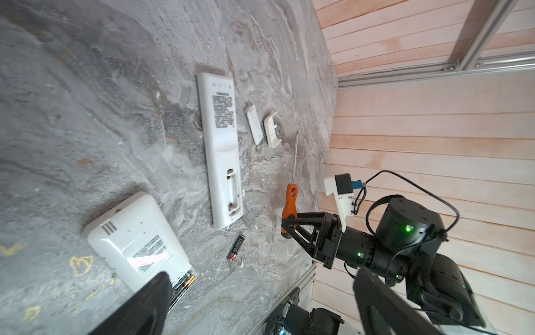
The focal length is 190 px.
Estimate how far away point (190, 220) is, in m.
0.23
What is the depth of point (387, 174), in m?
0.71
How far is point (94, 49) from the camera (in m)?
0.14
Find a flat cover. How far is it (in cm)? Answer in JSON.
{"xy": [254, 124], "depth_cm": 30.1}
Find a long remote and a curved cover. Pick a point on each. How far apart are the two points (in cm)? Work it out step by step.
Long remote: pixel (223, 151), depth ~ 23.4 cm
Curved cover: pixel (272, 130), depth ~ 35.2 cm
Gap in the image plane ~ 8.3 cm
Depth gap = 35.2 - 23.4 = 11.8 cm
Straight-line distance = sqrt(gap in the image plane**2 + depth gap**2) = sqrt(8.3**2 + 11.8**2) = 14.4 cm
